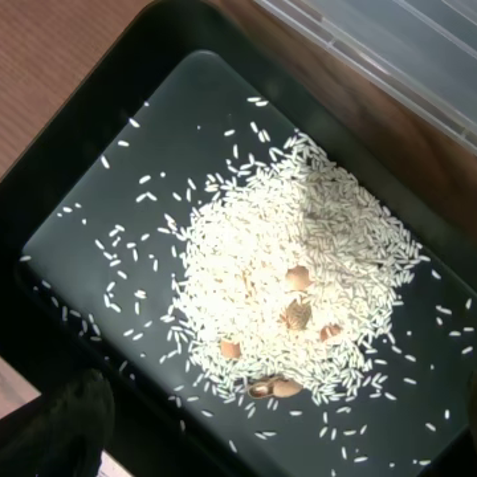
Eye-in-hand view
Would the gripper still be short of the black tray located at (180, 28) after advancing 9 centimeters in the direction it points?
Yes.
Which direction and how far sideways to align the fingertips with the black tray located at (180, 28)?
0.051 meters to the left.
